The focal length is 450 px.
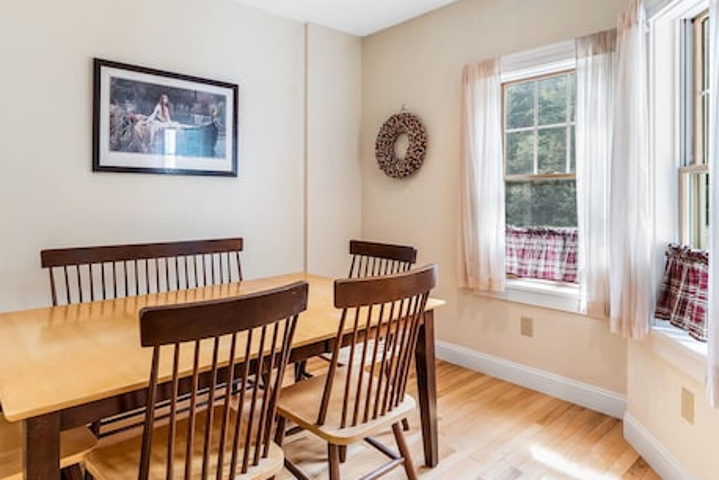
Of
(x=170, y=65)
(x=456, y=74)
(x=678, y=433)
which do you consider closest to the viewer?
(x=678, y=433)

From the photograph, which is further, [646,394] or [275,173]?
[275,173]

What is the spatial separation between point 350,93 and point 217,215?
5.56 ft

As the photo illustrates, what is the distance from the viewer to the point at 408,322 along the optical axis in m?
1.75

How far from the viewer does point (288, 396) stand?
1832mm

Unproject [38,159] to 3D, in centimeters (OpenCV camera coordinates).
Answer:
(-182, -46, 236)

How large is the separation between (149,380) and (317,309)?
0.93 meters

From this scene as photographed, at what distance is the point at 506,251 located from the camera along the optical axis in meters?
3.29

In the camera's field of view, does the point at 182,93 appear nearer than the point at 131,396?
No

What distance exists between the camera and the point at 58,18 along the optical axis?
2362 mm

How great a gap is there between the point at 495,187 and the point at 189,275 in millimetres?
2154

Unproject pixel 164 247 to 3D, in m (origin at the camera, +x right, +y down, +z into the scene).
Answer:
(-1.13, 0.04, 2.51)

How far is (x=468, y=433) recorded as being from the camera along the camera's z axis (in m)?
2.59

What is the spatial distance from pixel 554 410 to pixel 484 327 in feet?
2.26

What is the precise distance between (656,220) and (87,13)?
3265 mm

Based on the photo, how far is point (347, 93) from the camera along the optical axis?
3.99 metres

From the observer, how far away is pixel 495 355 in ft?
11.1

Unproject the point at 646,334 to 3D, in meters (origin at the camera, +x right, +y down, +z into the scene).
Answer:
(1.31, 0.43, 2.31)

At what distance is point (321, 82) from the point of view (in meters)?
3.76

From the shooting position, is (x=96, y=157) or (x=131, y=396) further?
(x=96, y=157)

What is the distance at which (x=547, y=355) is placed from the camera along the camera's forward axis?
10.2 ft

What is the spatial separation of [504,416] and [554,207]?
52.4 inches

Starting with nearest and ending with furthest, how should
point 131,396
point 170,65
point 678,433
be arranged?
1. point 131,396
2. point 678,433
3. point 170,65
